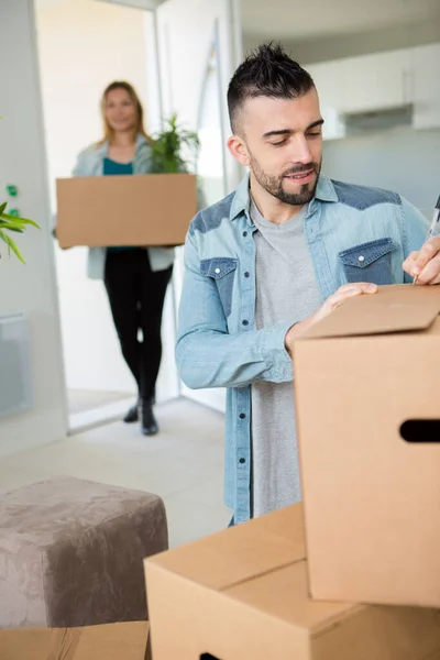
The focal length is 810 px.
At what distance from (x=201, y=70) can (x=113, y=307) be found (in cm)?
126

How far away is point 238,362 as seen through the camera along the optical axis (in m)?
1.25

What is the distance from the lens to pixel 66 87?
4.93m

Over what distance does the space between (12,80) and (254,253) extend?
8.61 ft

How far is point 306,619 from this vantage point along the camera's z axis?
0.69 m

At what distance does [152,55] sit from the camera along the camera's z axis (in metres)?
4.39

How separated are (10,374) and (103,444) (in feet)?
1.81

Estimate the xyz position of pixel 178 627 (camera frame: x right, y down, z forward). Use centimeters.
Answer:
(-4, 29, 80)

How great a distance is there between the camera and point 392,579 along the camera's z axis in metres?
0.70

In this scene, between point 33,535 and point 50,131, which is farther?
point 50,131

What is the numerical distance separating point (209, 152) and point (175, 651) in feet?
11.3

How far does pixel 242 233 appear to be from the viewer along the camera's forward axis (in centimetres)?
145

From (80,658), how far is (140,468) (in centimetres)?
223

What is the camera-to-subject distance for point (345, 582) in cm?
72

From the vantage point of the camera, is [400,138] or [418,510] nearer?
[418,510]

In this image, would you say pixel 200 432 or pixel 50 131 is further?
pixel 50 131

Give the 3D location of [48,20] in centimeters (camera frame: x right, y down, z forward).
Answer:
(-105, -190, 494)

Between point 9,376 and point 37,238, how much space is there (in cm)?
66

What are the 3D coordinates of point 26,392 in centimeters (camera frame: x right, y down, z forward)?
(-91, 29, 380)

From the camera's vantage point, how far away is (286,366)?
119 cm

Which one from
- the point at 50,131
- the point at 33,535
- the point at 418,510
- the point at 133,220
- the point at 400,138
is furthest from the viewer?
the point at 50,131

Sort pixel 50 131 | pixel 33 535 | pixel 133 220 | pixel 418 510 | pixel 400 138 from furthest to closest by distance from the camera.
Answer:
pixel 50 131
pixel 133 220
pixel 400 138
pixel 33 535
pixel 418 510

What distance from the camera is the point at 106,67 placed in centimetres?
489
